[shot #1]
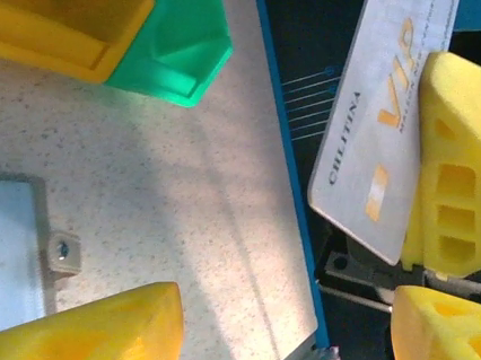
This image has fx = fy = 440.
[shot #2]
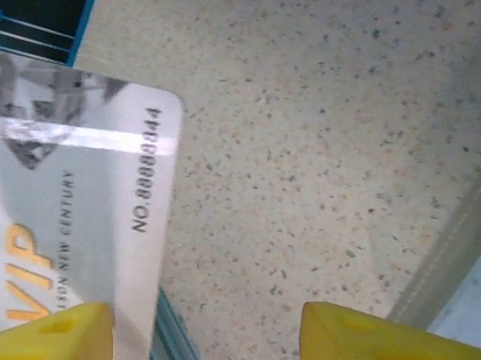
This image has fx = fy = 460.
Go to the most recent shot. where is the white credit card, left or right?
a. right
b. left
b.

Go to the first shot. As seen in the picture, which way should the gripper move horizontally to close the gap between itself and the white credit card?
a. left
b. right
b.

